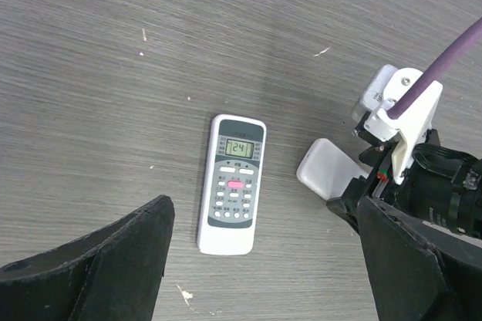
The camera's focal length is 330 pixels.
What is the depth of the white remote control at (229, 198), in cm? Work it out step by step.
Real span ≈ 13.3 cm
Opposite edges: (223, 255), (240, 116)
Span in pixels = √((240 − 223)² + (255 − 116)²) = 140 px
Depth = focal length × real span / span in pixels = 330 × 13.3 / 140 = 31.4 cm
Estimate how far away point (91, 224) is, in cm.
28.5
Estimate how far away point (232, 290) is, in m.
0.338
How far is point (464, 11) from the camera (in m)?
0.472
